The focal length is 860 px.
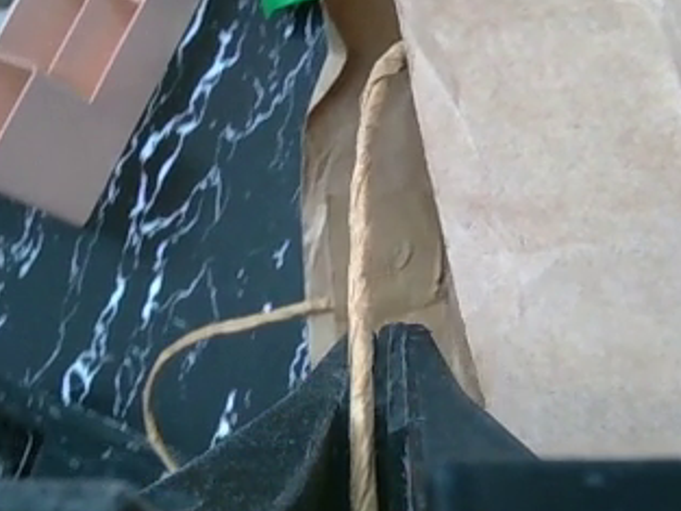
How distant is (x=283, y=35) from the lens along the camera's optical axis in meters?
0.59

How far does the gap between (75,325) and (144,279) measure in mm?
65

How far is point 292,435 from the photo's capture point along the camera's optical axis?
92mm

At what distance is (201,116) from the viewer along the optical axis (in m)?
0.60

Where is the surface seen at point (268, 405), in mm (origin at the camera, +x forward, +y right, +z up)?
(495, -40, -85)

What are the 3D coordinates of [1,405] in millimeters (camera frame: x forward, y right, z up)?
(613, -232, -103)

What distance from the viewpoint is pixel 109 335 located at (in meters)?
0.58

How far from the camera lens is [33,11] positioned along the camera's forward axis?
61.2cm

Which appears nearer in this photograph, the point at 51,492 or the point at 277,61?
the point at 51,492

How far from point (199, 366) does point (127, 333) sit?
0.228 feet

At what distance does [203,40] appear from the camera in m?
0.63

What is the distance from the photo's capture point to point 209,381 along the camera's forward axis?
1.717 ft

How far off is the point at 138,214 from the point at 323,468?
1.787 feet

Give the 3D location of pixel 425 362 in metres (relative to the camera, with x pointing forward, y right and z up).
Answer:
(0.118, 0.012, -0.015)

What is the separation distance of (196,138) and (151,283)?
4.12 inches

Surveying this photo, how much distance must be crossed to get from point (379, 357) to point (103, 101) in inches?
20.98

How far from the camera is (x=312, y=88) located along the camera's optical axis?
1.827 feet

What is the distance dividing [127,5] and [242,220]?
0.19 meters

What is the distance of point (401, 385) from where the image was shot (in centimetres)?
10.8
